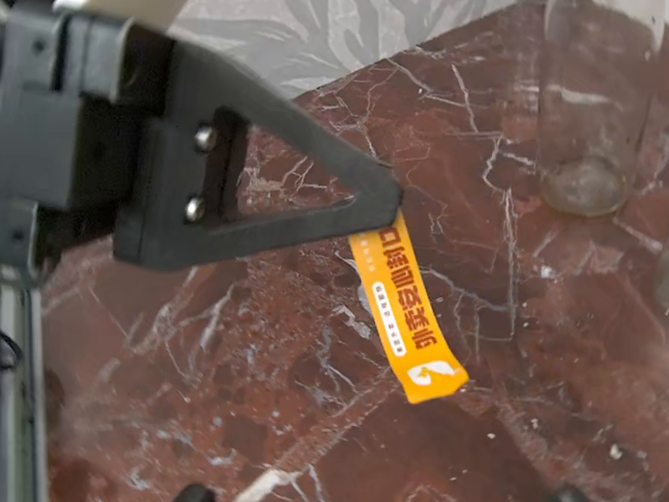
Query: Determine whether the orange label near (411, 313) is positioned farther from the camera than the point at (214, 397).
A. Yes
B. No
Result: B
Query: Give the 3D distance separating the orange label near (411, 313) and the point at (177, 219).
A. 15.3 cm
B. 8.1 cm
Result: B
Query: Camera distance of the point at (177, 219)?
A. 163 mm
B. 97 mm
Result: A
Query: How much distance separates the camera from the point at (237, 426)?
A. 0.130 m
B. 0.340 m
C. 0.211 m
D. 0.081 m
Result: B
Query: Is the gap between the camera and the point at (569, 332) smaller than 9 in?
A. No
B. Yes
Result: A
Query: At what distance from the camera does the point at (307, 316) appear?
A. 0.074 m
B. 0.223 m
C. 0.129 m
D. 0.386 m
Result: D
